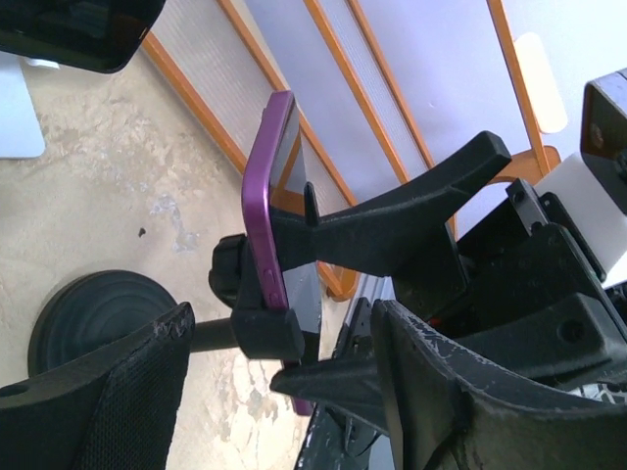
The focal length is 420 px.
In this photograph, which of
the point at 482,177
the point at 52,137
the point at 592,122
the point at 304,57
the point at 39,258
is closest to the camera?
the point at 592,122

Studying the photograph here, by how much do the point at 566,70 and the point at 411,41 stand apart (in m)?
0.217

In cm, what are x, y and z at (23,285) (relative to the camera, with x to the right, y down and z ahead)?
(-17.9, 3.1, 25.6)

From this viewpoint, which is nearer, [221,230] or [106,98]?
[106,98]

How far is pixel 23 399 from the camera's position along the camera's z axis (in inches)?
2.65

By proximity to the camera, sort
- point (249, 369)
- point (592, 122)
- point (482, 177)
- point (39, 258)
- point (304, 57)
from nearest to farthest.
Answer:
point (592, 122) < point (482, 177) < point (39, 258) < point (249, 369) < point (304, 57)

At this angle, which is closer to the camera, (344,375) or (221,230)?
(344,375)

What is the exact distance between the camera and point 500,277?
18.4cm

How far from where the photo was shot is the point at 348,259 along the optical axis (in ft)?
0.757

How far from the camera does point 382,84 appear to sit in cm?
51.4

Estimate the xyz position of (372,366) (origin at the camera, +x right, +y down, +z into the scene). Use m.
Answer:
(0.023, 0.051, 0.163)

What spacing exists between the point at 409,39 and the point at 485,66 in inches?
4.60

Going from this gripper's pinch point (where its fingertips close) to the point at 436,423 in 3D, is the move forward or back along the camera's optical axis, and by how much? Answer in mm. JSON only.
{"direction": "back", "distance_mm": 61}

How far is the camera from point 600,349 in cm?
13.1

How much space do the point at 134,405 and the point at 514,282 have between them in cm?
15.2

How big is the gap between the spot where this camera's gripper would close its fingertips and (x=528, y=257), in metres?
0.103

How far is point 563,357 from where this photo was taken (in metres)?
0.137

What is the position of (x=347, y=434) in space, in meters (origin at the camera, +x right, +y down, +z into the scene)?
(0.040, 0.238, 0.499)

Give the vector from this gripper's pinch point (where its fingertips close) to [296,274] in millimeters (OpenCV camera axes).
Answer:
(1, -10, 25)

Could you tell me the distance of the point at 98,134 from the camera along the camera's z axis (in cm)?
32.9

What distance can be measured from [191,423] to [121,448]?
275 mm

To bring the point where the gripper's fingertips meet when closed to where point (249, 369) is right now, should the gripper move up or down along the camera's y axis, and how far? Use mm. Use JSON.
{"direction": "down", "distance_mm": 104}

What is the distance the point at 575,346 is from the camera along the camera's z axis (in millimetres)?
136

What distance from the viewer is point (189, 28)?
1.499 feet

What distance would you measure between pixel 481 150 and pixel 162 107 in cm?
30.9

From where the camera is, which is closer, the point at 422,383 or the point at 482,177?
the point at 422,383

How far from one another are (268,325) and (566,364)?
10.2 cm
